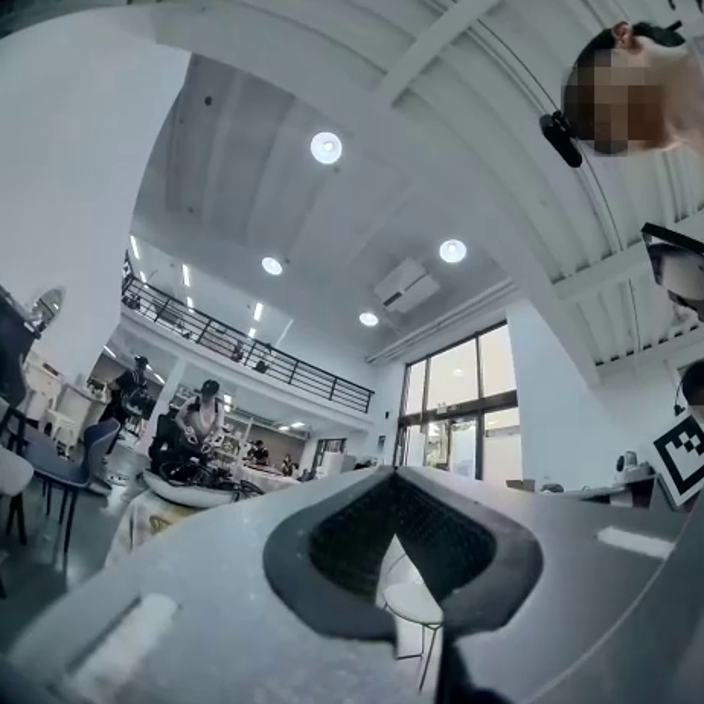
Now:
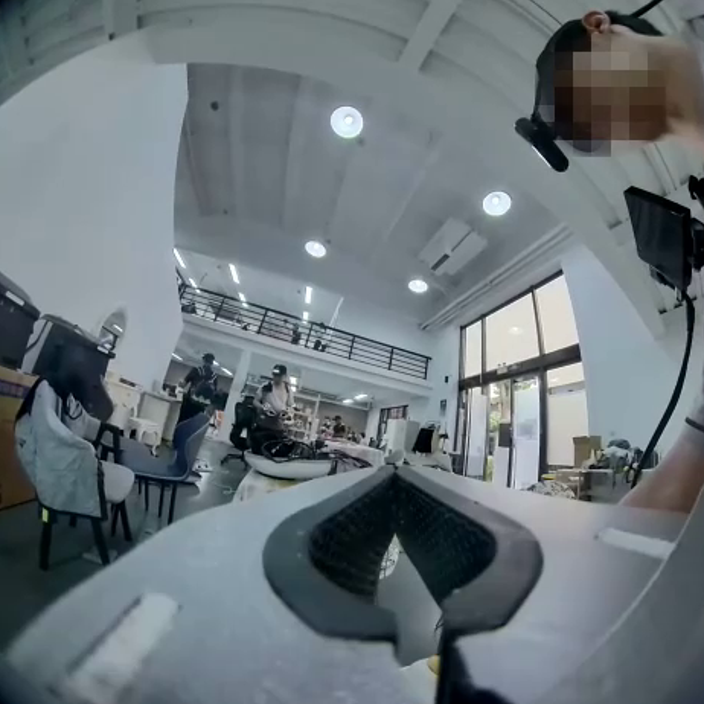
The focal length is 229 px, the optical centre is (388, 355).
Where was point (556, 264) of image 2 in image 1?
[501, 314]
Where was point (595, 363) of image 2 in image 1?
[530, 410]
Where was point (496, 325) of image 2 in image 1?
[439, 366]
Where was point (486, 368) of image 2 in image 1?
[427, 406]
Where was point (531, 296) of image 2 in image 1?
[474, 341]
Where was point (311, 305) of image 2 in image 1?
[259, 323]
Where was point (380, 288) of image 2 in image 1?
[331, 316]
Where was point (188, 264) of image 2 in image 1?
[141, 255]
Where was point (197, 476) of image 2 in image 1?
[106, 487]
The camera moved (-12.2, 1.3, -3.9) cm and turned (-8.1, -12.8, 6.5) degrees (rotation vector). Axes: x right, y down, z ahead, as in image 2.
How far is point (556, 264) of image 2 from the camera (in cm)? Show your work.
Match in image 1: (501, 314)
Lens distortion: too large to triangulate
Depth by eye: about 399.7 cm
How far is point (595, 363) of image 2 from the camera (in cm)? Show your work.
Match in image 1: (530, 410)
Lens distortion: too large to triangulate
Depth by eye: about 280.8 cm
